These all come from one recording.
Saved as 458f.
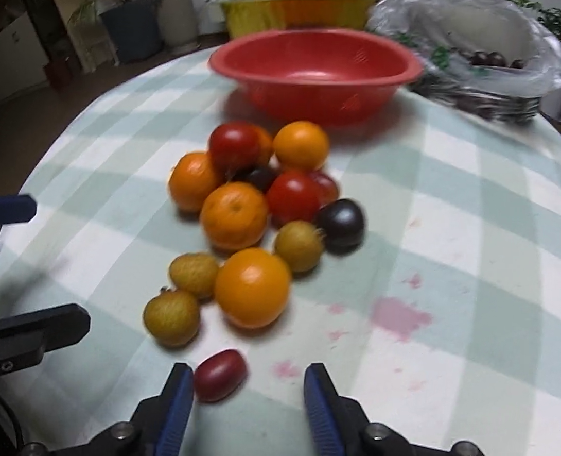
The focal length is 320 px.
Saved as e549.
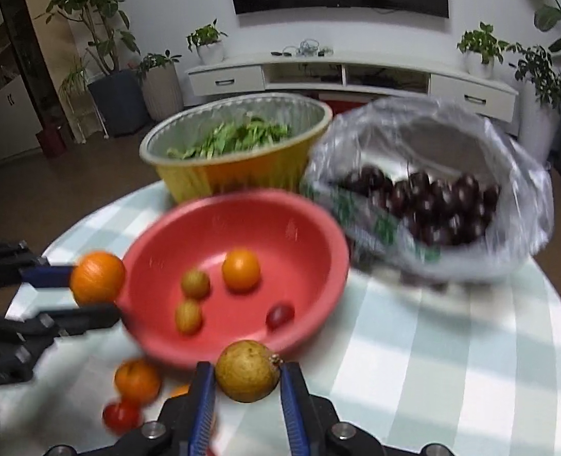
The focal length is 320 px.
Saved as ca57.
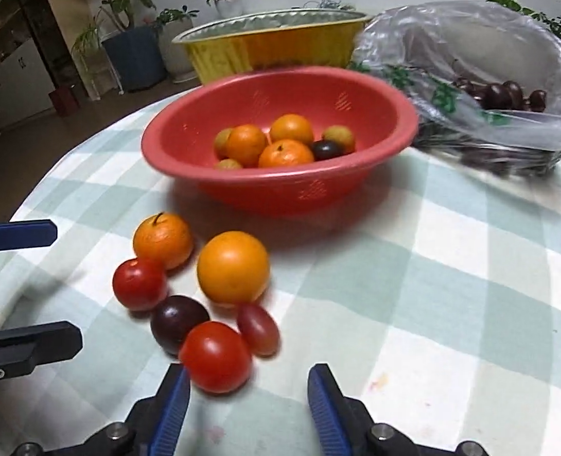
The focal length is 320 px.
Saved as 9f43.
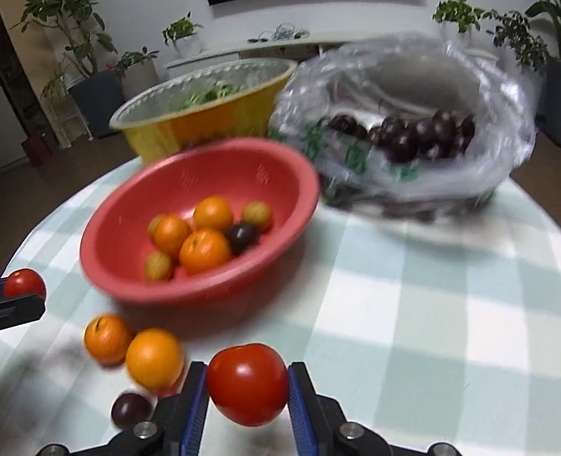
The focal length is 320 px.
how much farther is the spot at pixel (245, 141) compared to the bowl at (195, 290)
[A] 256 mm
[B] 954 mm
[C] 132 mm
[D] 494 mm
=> [C]
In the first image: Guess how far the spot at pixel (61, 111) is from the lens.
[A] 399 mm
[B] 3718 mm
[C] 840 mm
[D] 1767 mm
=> [D]
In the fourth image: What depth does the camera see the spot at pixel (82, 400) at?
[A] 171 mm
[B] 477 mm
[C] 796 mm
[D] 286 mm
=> [A]
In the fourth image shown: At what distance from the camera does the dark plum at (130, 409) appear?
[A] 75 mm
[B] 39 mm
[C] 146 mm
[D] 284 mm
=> [C]
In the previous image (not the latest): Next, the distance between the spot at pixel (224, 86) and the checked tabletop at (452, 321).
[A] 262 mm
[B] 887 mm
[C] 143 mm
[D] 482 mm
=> [A]
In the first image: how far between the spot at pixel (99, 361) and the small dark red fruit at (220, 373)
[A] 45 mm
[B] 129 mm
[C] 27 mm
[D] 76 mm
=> [D]
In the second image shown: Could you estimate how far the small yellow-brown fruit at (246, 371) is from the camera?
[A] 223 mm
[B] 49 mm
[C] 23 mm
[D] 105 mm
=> [D]
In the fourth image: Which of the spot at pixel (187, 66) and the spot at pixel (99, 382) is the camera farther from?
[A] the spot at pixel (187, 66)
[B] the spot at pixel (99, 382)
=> [A]
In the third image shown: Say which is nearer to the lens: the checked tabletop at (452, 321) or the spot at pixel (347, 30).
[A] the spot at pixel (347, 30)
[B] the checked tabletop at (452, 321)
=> [B]
